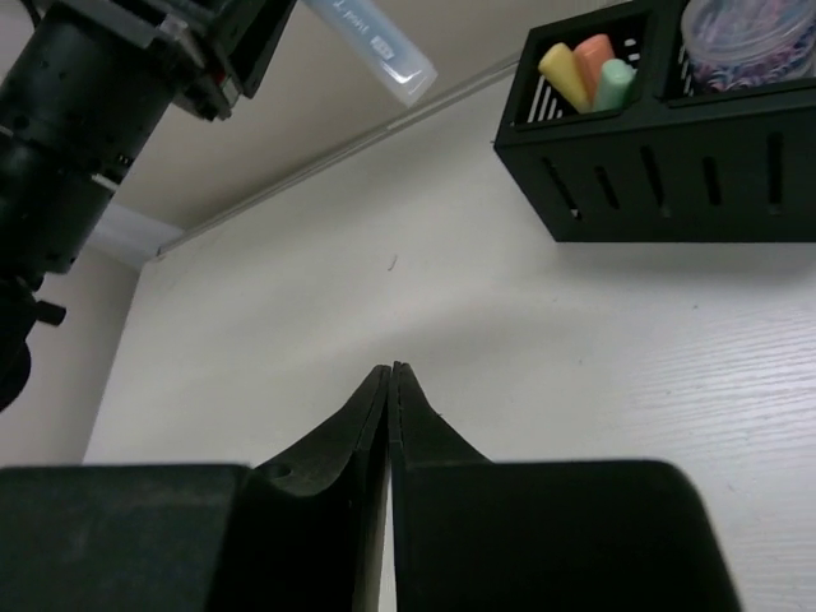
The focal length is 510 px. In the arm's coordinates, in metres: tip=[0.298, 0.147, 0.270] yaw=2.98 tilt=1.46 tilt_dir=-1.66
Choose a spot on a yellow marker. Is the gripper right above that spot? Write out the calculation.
Yellow marker: pixel (559, 69)
Where the gripper would land: (619, 510)
Gap right in the picture: about 0.055 m (measured parallel to the ground, though from here the point appears left of the landing spot)
Gap up in the picture: about 0.261 m
Picture right, in the arm's axes = (cos(yaw), sin(yaw)) = (cos(2.98), sin(2.98)) = (-0.987, 0.161)
Picture up, in the arm's axes = (-sin(yaw), cos(yaw)) = (-0.161, -0.987)
Move = gap right * picture right + gap up * picture up = 0.055 * (-0.987, 0.161) + 0.261 * (-0.161, -0.987) = (-0.096, -0.249) m
Target = tip + move = (0.298, 0.147) + (-0.096, -0.249) = (0.202, -0.102) m
Length of the move = sqrt((-0.096)^2 + (-0.249)^2) = 0.267 m
Lined up (within 0.02 m)? 0.267 >= 0.02, so no
